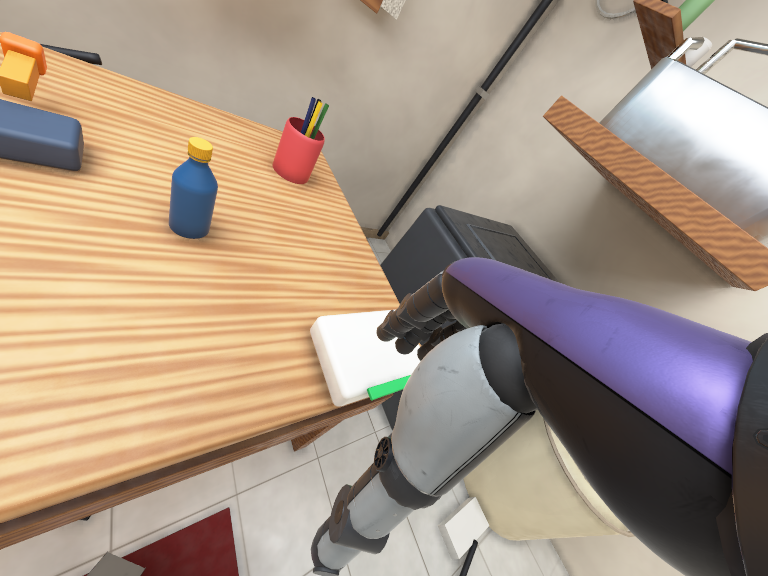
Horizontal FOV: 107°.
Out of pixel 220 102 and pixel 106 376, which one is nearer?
pixel 106 376

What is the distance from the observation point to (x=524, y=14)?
1.411 m

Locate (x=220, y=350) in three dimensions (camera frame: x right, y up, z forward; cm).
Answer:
(-25.8, -9.9, 44.5)

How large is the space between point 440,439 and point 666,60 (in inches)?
41.82

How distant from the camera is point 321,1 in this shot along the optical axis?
1.071 metres

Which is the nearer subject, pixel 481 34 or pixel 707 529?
pixel 707 529

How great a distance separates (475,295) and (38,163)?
721mm

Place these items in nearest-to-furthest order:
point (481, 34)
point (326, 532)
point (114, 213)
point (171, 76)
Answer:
1. point (326, 532)
2. point (114, 213)
3. point (171, 76)
4. point (481, 34)

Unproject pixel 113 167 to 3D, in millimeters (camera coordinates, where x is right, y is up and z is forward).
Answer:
(-520, 232, 543)

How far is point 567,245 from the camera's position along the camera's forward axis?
1408 mm

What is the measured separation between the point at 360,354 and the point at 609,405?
18.15 inches

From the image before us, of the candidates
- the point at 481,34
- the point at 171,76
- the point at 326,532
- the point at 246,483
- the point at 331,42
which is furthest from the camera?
the point at 481,34

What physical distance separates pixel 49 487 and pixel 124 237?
35.6cm

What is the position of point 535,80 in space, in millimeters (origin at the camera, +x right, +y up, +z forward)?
(810, 1109, 1510)

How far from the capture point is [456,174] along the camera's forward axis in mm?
1890

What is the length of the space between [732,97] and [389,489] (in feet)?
3.330

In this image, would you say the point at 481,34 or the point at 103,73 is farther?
the point at 481,34

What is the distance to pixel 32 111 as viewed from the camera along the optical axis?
462mm

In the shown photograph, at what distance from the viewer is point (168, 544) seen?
0.795 metres

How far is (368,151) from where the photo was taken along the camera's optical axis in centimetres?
169.1

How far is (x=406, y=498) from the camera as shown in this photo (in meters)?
0.141

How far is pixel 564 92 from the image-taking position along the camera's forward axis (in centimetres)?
140.9

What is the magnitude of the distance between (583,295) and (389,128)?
1.773 m
